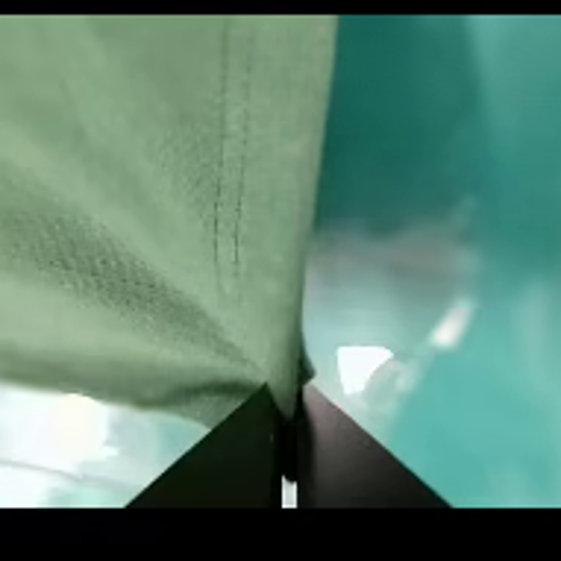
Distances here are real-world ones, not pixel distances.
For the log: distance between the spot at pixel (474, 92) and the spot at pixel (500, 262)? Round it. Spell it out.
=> Five centimetres
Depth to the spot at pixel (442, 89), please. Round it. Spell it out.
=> Sixteen centimetres
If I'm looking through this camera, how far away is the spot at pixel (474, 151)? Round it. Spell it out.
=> Seventeen centimetres
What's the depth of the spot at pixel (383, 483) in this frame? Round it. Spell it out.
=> Eleven centimetres
